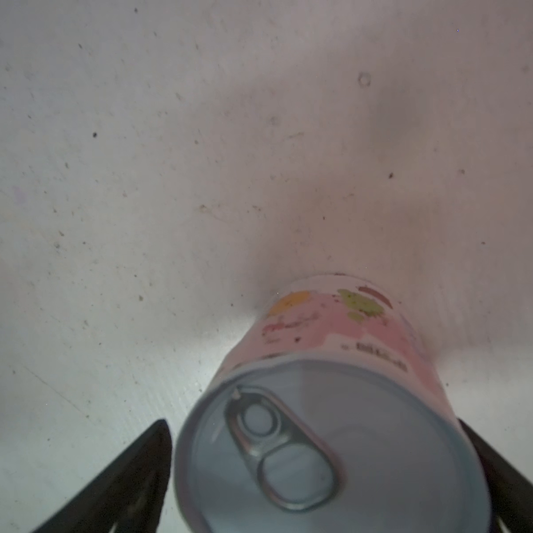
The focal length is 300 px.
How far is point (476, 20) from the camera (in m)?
0.095
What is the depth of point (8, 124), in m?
0.125
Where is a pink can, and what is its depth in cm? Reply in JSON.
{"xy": [324, 441], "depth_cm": 6.8}
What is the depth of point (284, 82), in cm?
10.7
